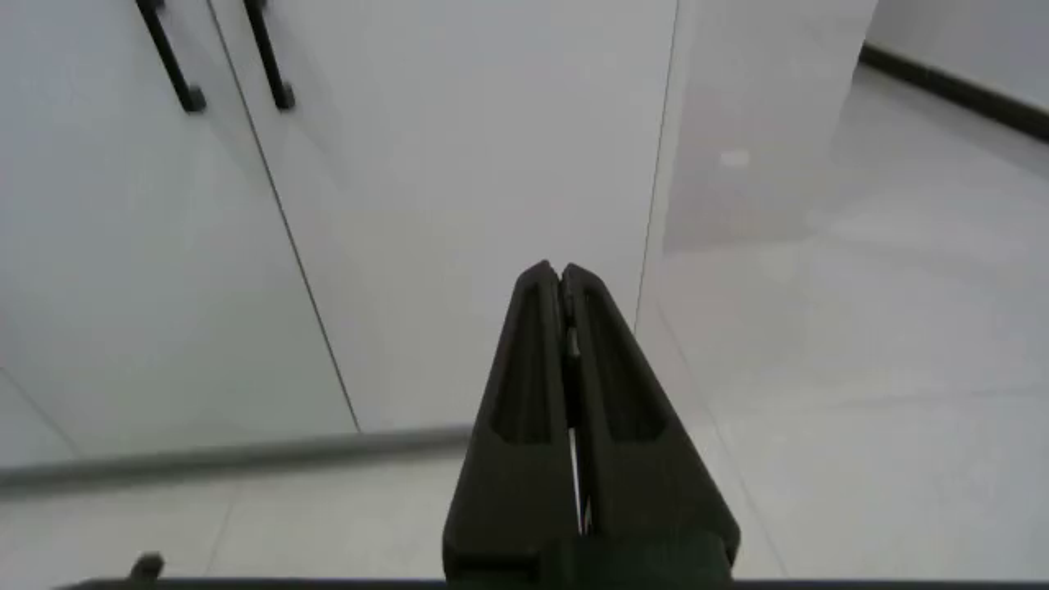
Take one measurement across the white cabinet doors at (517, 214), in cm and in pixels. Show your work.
Physical size ≈ 37.2 cm
Edge pixels: (287, 214), (648, 214)
Size in pixels = 648 − 287 = 361 px
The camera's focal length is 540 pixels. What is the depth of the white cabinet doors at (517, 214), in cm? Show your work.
Depth = focal length × physical size / size in pixels = 540 × 37.2 / 361 = 55.6 cm
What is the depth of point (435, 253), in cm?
58.2
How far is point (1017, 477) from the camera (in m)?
0.75
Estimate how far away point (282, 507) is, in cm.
79.1
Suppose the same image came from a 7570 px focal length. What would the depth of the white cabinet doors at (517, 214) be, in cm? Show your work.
Depth = focal length × physical size / size in pixels = 7570 × 37.2 / 361 = 780.1 cm
